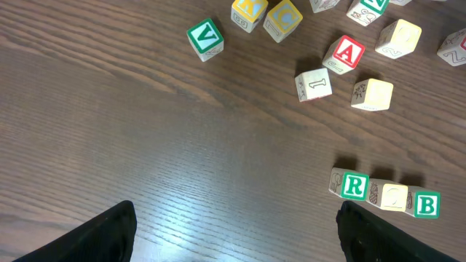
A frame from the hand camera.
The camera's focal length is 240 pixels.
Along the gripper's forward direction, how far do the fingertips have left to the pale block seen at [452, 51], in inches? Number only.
8.9
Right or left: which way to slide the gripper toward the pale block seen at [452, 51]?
right
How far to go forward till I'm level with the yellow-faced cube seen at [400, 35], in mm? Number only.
215
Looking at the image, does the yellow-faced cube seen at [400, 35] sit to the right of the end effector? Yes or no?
yes
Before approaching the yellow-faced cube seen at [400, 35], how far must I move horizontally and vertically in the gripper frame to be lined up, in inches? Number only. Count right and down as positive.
7.4, -2.1
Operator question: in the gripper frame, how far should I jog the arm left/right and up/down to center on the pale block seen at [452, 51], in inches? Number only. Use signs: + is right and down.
10.3, -1.4
